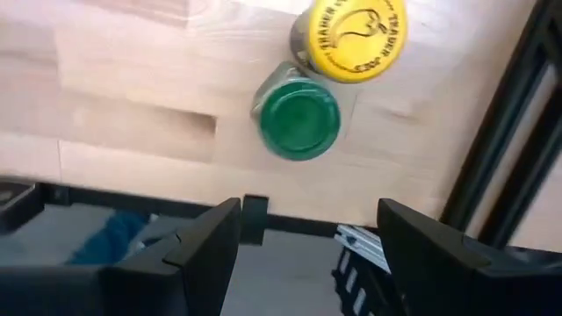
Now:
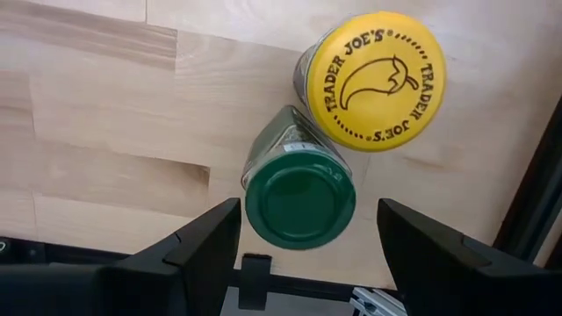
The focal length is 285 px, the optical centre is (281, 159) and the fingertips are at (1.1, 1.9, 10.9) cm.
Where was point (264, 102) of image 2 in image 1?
[264, 59]
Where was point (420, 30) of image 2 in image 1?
out of view
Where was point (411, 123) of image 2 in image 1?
[381, 59]
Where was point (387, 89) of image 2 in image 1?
[365, 33]
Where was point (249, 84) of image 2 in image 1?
[252, 43]
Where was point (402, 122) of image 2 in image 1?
[375, 58]
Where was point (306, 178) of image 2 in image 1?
[303, 100]
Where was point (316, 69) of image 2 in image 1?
[314, 16]
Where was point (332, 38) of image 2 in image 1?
out of view
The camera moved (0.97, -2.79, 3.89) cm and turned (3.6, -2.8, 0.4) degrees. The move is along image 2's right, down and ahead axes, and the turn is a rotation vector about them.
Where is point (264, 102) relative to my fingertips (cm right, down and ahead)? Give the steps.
Same point in image 1: (264, 59)
Lens distortion: small
Without the rotation = (264, 59) rotated by (-3.6, 2.8, -0.4) degrees = (278, 79)
Disparity in y = 79 - 102 = -23 px
Pixels from centre = 79 - 159 = -80 px
Depth = (focal length · move down - pixels from centre · move ahead) / disparity = (285 · (-2.79) - (-80) · 3.89) / (-23) = (-795.15 - (-311.2)) / (-23) = -483.95 / (-23) = 21.0 cm
Right of the camera = (x - centre x) · depth / focal length = (264 - 281) · 21.0 / 285 = -1.3 cm
Down from the camera = (y - centre y) · depth / focal length = (102 - 159) · 21.0 / 285 = -4.2 cm
Offset = (right, down, depth) - fingertips = (-1.3, -4.2, 21.0) - (1.1, 1.9, 10.9) = (-2.4, -6.1, 10.1) cm
Between the fingers? no
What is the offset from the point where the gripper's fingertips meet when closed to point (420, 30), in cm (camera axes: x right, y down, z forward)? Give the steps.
Same point in image 1: out of view, so can't triangulate
Depth ≈ 9.0 cm
Right of the camera = (x - centre x) · depth / focal length = (420 - 281) · 9.0 / 285 = 4.4 cm
Down from the camera = (y - centre y) · depth / focal length = (30 - 159) · 9.0 / 285 = -4.1 cm
Offset = (right, down, depth) - fingertips = (4.4, -4.1, 9.0) - (1.1, 1.9, 10.9) = (3.3, -6.0, -1.9) cm
Between the fingers? no
